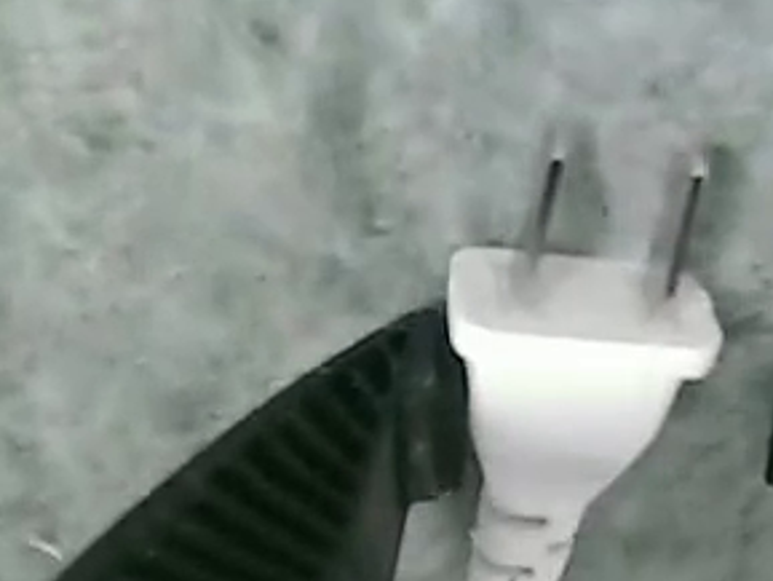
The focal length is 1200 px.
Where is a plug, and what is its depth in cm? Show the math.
Pixel: (579, 346)
Edges: (469, 385), (711, 366)
Span in pixels = √((711 − 469)² + (385 − 366)²) = 243 px
Physical span ≈ 2.2 cm
Depth = focal length × physical span ÷ span in pixels = 1200 × 2.2 ÷ 243 = 10.9 cm
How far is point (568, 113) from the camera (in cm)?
10.8
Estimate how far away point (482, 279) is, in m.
0.112
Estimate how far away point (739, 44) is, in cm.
10.5
